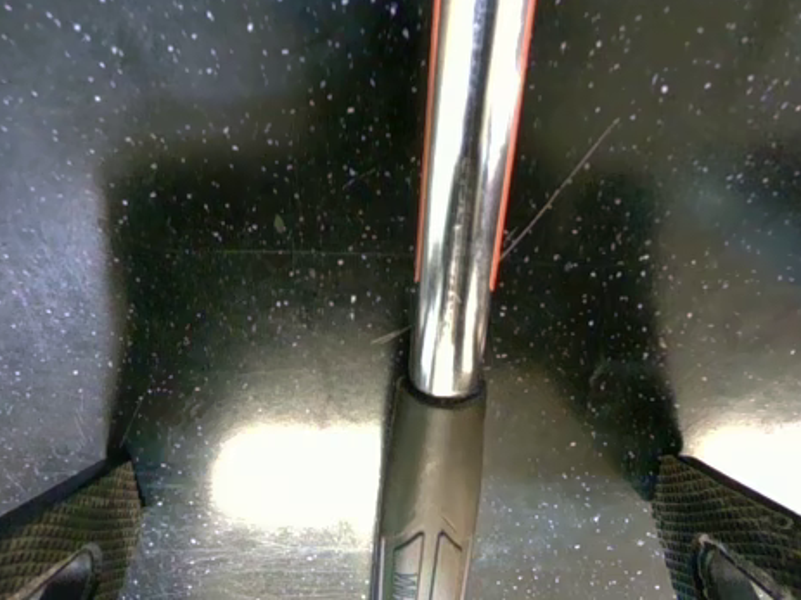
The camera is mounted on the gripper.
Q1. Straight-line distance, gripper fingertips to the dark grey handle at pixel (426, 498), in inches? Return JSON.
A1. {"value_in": 0.5}

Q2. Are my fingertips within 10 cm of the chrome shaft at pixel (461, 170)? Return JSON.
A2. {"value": true}

